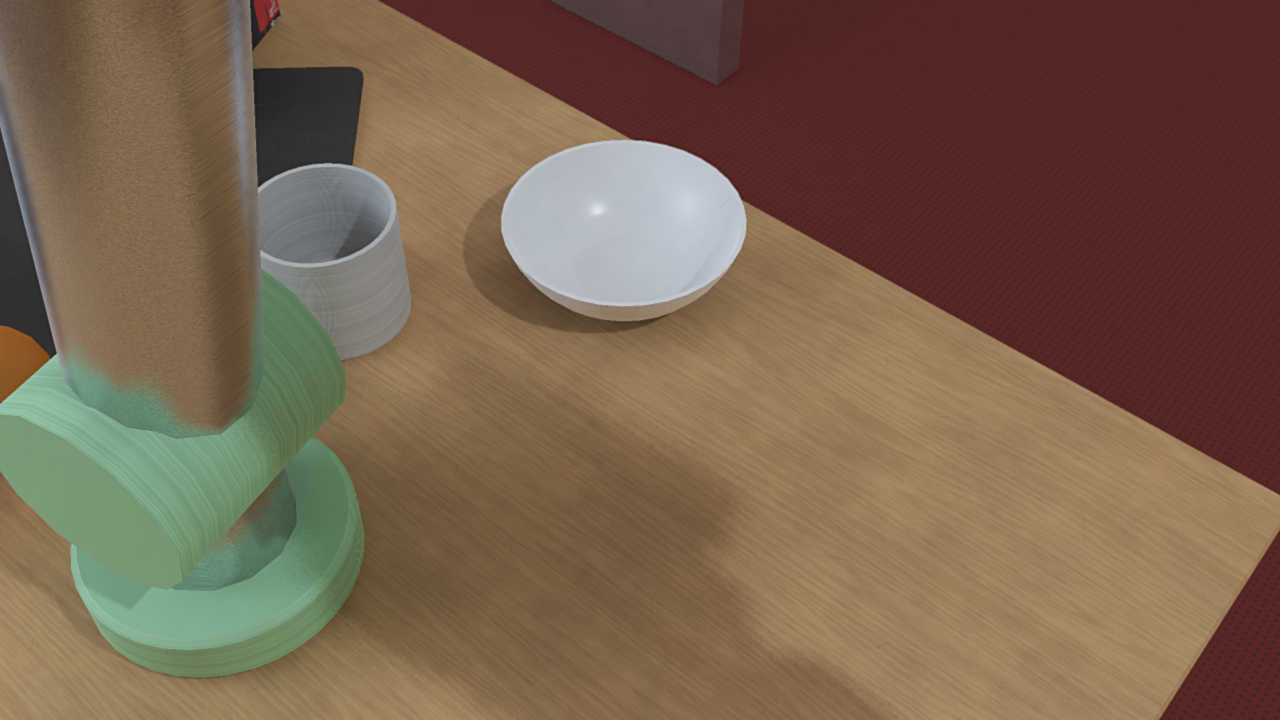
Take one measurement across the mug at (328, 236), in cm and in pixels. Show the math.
Physical span ≈ 11.8 cm
Opposite edges: (317, 164), (348, 358)
Span in pixels = √((348 - 317)² + (358 - 164)²) = 196 px
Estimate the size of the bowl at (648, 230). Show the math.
Physical span ≈ 14.9 cm
Opposite edges: (502, 230), (745, 230)
Span in pixels = 745 - 502 = 243 px
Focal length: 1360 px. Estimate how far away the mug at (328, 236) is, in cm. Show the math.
Distance from the camera = focal length · physical span / span in pixels = 1360 · 11.8 / 196 = 81.9 cm
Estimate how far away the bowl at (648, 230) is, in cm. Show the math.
Distance from the camera = focal length · physical span / span in pixels = 1360 · 14.9 / 243 = 83.4 cm
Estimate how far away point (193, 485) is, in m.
0.577
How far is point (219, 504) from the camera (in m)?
0.593
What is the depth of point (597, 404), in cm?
79.6
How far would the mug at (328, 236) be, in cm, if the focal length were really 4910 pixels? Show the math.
Distance from the camera = focal length · physical span / span in pixels = 4910 · 11.8 / 196 = 295.6 cm
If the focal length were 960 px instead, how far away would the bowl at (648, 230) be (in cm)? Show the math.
Distance from the camera = focal length · physical span / span in pixels = 960 · 14.9 / 243 = 58.9 cm
